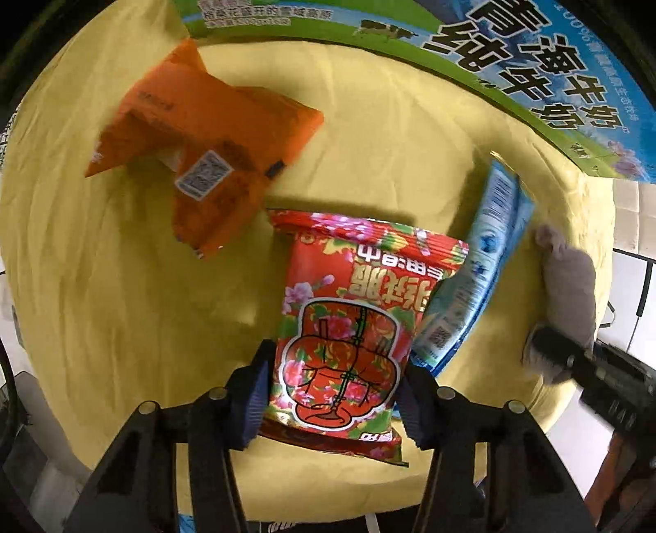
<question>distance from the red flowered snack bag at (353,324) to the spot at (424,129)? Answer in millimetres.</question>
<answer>roughly 99 mm</answer>
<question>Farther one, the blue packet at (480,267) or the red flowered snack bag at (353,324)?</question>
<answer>The farther one is the blue packet.</answer>
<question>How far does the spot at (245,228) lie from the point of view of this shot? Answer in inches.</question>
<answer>4.0 in or so.</answer>
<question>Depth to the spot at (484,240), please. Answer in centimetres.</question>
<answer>That's 10.7 cm.</answer>
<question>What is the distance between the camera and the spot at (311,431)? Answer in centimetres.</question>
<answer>Roughly 8.6 cm.</answer>
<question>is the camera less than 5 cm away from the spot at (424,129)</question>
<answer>no</answer>
